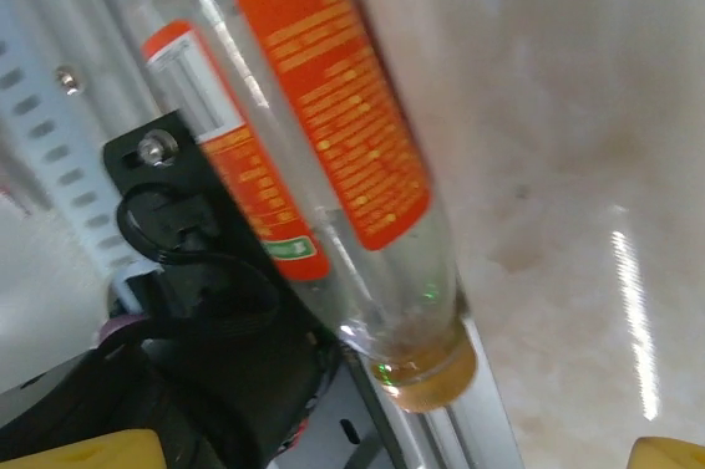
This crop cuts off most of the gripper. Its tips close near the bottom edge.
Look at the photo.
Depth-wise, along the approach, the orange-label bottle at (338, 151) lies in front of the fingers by 6.8 centimetres.
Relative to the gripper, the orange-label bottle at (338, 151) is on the left.
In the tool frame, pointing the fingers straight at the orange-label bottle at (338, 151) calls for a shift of 1.6 centimetres left and 4.4 centimetres up.
